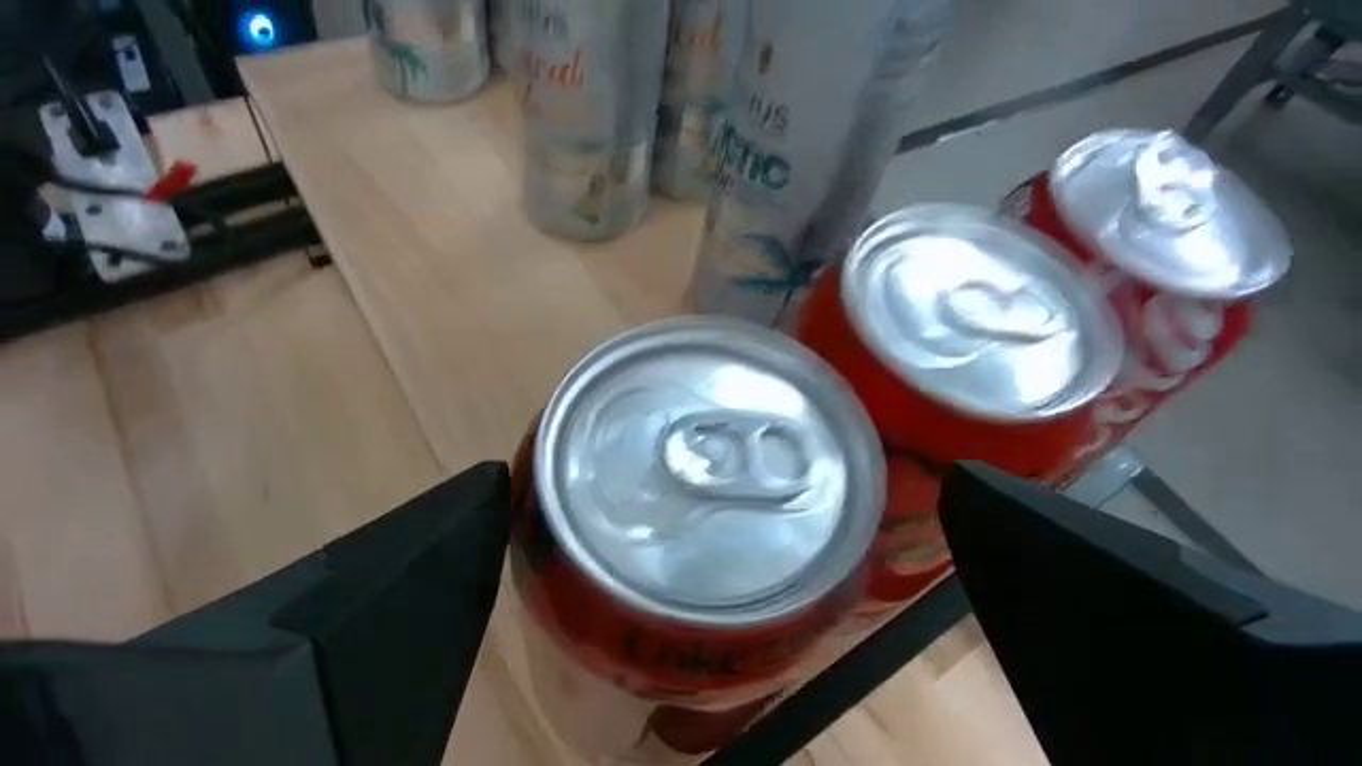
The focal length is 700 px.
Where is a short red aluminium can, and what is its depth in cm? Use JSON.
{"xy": [1171, 230], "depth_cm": 15.4}
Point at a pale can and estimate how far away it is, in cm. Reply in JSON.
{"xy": [428, 32], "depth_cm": 32.2}
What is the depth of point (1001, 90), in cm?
235.2
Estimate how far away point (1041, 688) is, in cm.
8.4
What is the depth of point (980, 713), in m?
0.35
